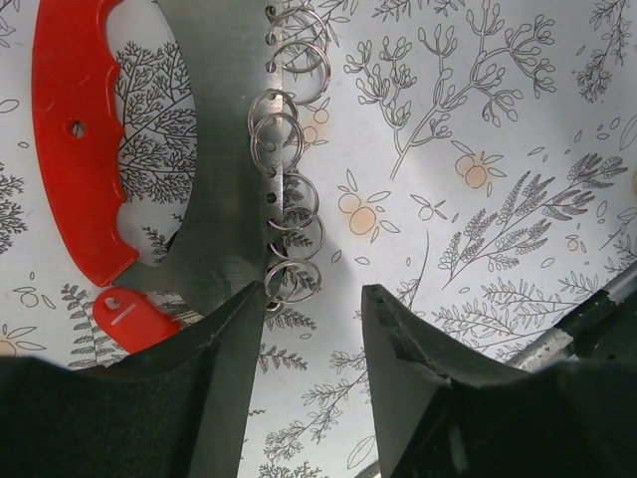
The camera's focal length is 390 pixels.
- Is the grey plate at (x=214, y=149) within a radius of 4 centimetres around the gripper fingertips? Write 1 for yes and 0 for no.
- 0
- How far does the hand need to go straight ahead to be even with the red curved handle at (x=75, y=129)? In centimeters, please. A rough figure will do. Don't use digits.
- Four centimetres
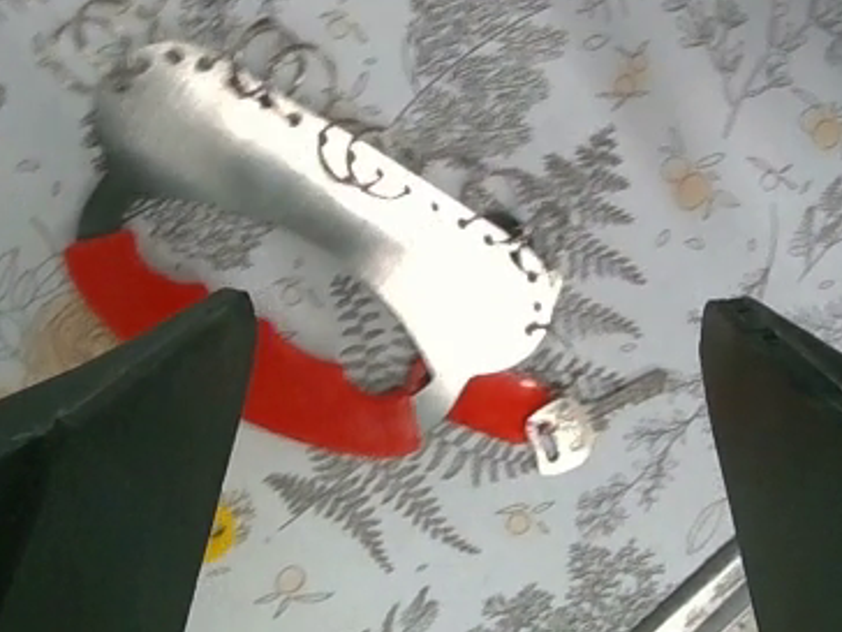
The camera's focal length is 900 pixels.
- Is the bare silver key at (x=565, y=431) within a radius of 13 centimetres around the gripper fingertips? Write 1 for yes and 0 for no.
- 0
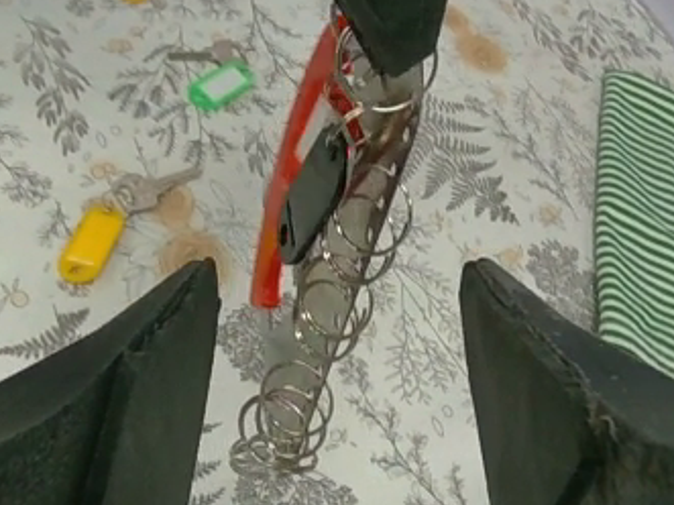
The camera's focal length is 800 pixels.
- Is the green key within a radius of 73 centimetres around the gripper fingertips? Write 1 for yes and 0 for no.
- 1
